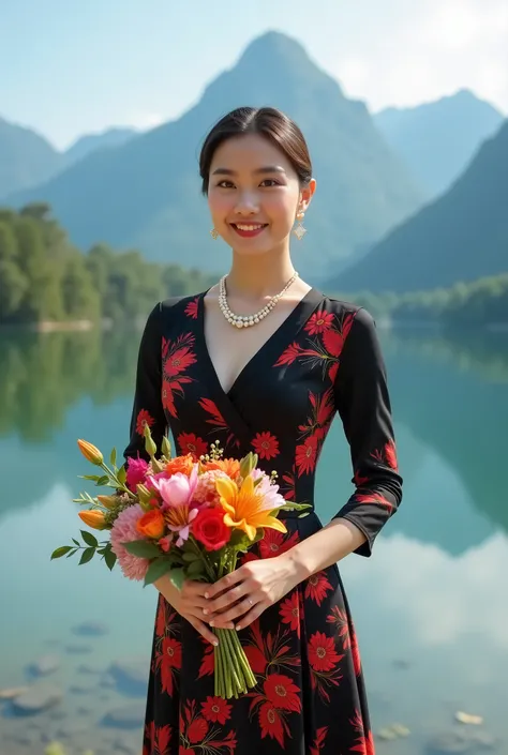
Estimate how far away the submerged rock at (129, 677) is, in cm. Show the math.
Edge pixels: (107, 672), (147, 672)
Real size ≈ 20.3 cm
Apparent size = 147 - 107 = 40 px
Focal length ≈ 810 px
Depth = focal length * real size / apparent size = 810 * 20.3 / 40 = 411.1 cm
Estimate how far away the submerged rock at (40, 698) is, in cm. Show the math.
Edge pixels: (13, 709), (60, 689)
Real size ≈ 23.7 cm
Apparent size = sqrt((60 - 13)^2 + (709 - 689)^2) = 51 px
Depth = focal length * real size / apparent size = 810 * 23.7 / 51 = 376.4 cm
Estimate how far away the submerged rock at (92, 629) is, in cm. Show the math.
Edge pixels: (72, 628), (108, 630)
Real size ≈ 21.2 cm
Apparent size = sqrt((108 - 72)^2 + (630 - 628)^2) = 36 px
Depth = focal length * real size / apparent size = 810 * 21.2 / 36 = 477.0 cm
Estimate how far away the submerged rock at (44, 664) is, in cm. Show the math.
Edge pixels: (28, 674), (58, 658)
Real size ≈ 18.0 cm
Apparent size = sqrt((58 - 28)^2 + (674 - 658)^2) = 34 px
Depth = focal length * real size / apparent size = 810 * 18.0 / 34 = 428.8 cm
